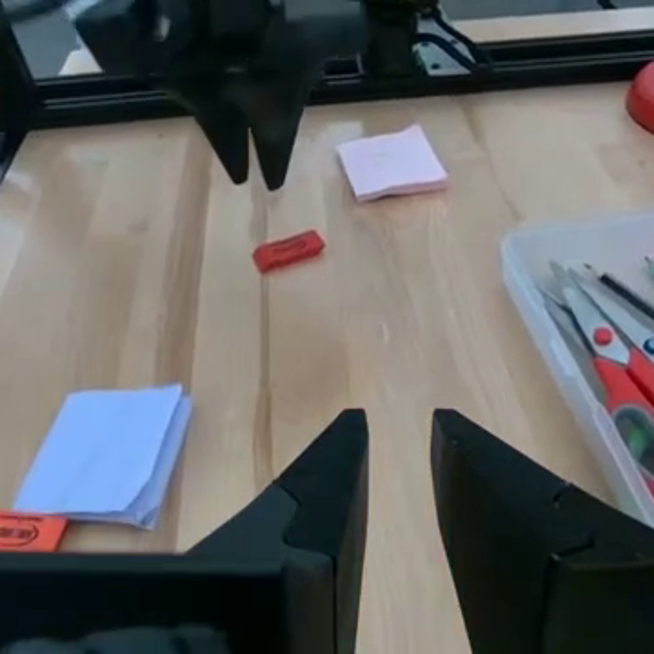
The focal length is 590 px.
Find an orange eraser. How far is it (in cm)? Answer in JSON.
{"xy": [4, 529], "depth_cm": 28.4}
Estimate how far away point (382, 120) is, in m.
0.546
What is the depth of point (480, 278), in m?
0.398
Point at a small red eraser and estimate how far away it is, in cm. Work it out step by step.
Pixel: (304, 246)
Edge pixels: (255, 261), (321, 240)
Size in the image = √((321 - 255)² + (261 - 240)²) = 69 px
True size ≈ 4.9 cm
Depth = focal length · true size / size in the image = 590 · 4.9 / 69 = 41.9 cm
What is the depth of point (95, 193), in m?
0.483
